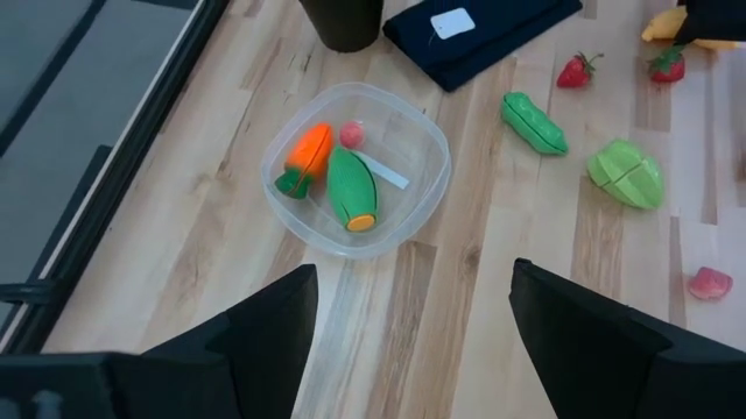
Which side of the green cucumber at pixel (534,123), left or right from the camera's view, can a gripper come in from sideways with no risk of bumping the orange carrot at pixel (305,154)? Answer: Right.
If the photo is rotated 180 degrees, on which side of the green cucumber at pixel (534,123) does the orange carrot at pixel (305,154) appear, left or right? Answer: Right.
